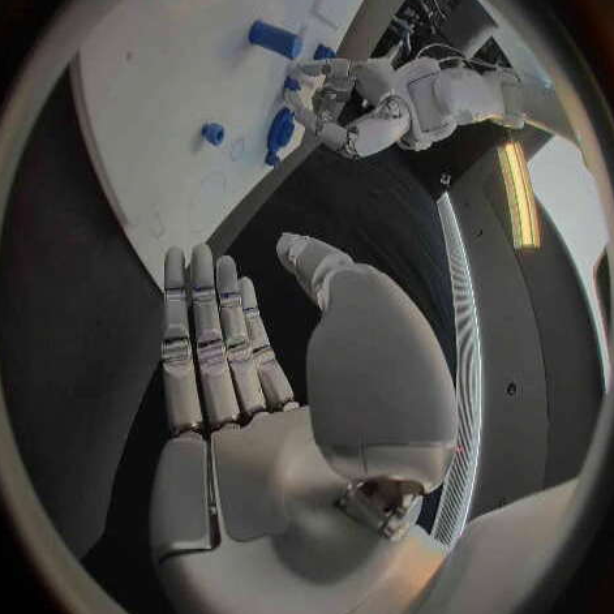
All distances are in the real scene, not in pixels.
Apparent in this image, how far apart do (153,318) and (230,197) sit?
0.172 m

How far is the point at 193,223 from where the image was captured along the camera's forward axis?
0.168 m

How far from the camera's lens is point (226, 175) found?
177 mm

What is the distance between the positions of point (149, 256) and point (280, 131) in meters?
0.224

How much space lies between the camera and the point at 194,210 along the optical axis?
157 mm

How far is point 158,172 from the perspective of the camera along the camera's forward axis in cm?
8.4

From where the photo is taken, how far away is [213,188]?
0.167 metres

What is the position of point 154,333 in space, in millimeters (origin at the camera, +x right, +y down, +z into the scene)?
(-218, 30, 191)

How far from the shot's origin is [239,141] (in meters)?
0.157

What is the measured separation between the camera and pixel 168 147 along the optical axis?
0.081m

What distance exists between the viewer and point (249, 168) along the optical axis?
22.2cm

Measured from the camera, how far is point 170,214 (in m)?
0.122

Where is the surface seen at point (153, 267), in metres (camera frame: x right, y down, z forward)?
(-0.151, -0.031, 0.130)

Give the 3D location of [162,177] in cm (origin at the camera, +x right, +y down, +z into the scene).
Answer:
(-10.9, -7.9, 9.1)
